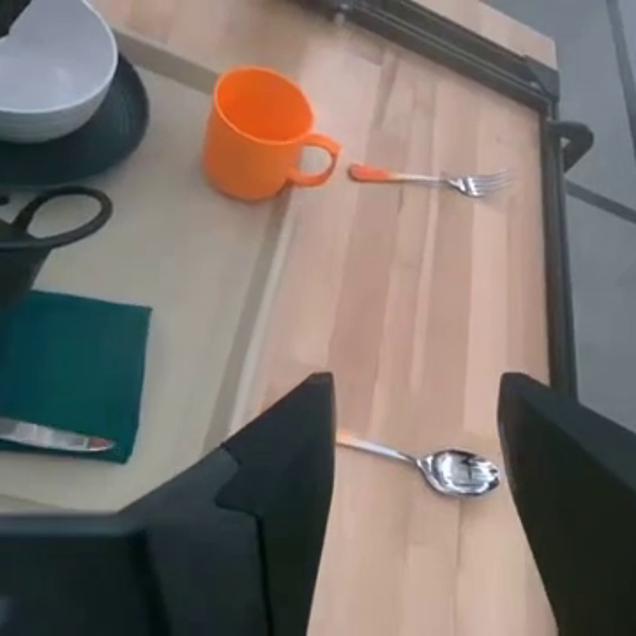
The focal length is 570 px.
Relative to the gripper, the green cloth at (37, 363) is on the left.
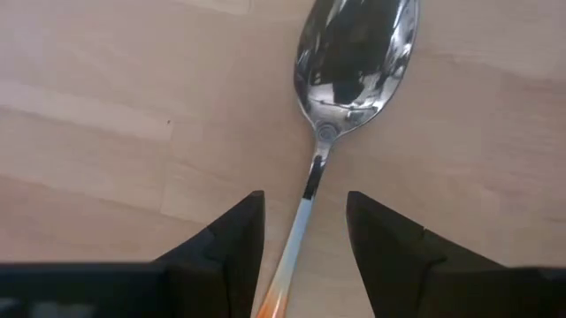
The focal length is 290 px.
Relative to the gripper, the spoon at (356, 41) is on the right.
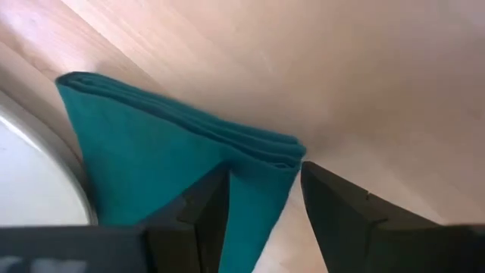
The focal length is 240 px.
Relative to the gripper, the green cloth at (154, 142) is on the left.
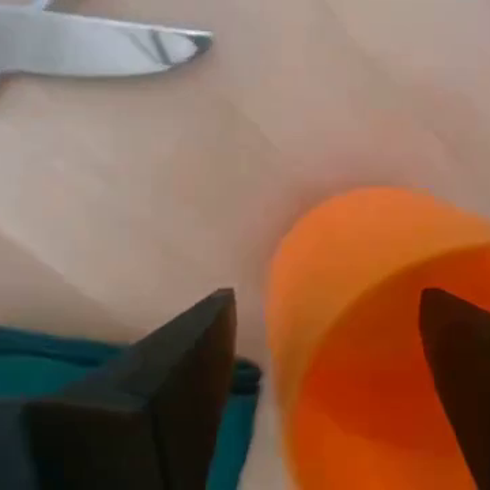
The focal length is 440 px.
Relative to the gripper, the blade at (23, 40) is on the left.
